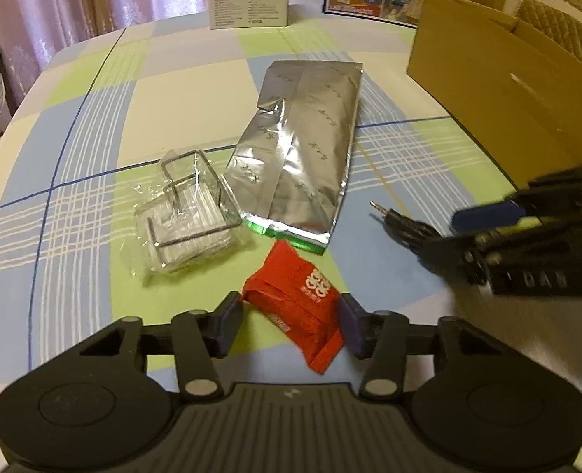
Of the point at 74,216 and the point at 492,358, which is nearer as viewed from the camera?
the point at 492,358

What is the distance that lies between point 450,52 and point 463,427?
356 mm

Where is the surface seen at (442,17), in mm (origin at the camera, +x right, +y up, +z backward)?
(171, 244, -249)

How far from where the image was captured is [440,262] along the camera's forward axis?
16.8 centimetres

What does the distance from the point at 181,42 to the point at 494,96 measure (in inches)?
17.05

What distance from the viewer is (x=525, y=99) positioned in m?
0.20

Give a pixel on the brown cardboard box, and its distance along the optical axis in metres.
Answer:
[503,87], 0.216 metres

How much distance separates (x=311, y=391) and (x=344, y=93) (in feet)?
0.72

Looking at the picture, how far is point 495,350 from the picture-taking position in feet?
0.23

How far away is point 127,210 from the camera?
0.684 ft

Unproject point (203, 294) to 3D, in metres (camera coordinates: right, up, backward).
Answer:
(-0.052, -0.035, -0.176)

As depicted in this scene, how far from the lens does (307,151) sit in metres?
0.20

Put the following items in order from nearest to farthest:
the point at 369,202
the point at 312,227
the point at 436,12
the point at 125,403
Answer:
the point at 125,403, the point at 312,227, the point at 369,202, the point at 436,12

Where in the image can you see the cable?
[405, 227]

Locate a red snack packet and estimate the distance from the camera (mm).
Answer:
(298, 313), 146 mm

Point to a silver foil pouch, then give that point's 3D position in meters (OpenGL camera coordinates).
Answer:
(302, 153), at (0.007, 0.056, -0.200)

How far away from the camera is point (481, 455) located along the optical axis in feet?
0.12

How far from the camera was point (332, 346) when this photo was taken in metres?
0.15

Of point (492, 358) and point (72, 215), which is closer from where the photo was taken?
point (492, 358)

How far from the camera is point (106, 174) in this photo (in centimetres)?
22.7

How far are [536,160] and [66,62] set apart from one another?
68.4 centimetres
